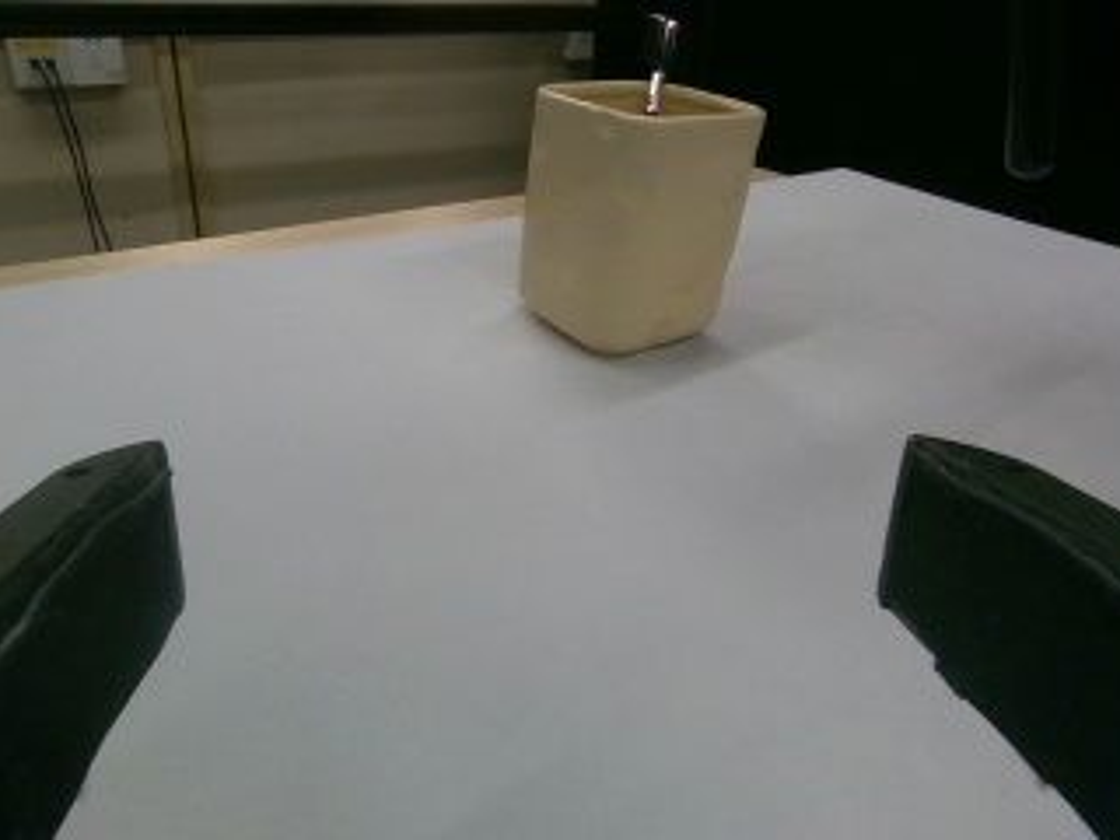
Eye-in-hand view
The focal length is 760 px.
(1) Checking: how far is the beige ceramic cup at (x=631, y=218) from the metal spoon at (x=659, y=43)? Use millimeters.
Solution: Around 114 mm.
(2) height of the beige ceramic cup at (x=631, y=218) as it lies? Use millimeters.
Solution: It stands 108 mm high.
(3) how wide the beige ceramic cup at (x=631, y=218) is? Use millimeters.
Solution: 95 mm
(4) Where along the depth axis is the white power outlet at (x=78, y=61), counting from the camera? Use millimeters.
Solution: About 1246 mm.
